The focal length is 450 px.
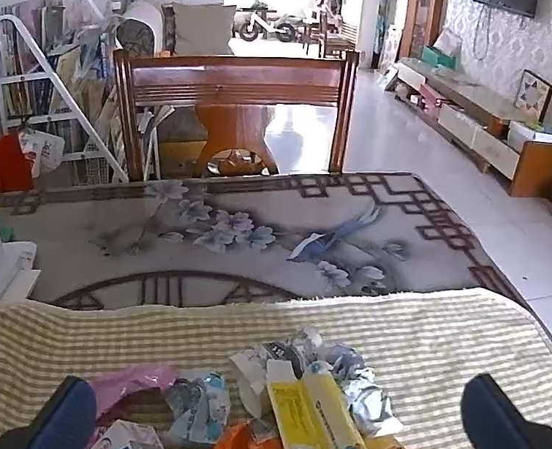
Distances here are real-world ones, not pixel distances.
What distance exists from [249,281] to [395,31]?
462.6cm

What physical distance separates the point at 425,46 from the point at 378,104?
2.696ft

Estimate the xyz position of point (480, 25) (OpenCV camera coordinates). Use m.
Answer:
(1.634, -1.623, 3.117)

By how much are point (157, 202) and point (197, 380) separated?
14.66 inches

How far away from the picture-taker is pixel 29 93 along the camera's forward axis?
955 mm

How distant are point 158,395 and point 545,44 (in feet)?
10.362

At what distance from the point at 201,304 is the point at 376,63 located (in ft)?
16.153

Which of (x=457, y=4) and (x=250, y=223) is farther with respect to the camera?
(x=457, y=4)

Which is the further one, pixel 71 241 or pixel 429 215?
pixel 429 215

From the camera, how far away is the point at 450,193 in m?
2.451

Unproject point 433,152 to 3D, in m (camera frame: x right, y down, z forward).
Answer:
(1.076, -0.503, 2.931)

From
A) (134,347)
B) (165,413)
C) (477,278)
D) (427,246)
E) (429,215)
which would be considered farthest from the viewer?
(429,215)

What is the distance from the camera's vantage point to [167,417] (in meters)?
0.355

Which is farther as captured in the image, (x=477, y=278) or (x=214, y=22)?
(x=214, y=22)

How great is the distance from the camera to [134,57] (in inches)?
26.77

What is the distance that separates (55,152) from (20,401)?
79.6cm

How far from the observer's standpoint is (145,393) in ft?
1.176

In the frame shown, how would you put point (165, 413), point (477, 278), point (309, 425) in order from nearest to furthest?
point (309, 425)
point (165, 413)
point (477, 278)

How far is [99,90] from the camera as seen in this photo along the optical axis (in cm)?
129.4

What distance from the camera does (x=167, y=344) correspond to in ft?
1.424

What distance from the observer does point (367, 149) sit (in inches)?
112.84

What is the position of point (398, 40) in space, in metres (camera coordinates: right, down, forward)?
(1.282, -1.953, 4.360)

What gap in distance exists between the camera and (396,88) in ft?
12.968
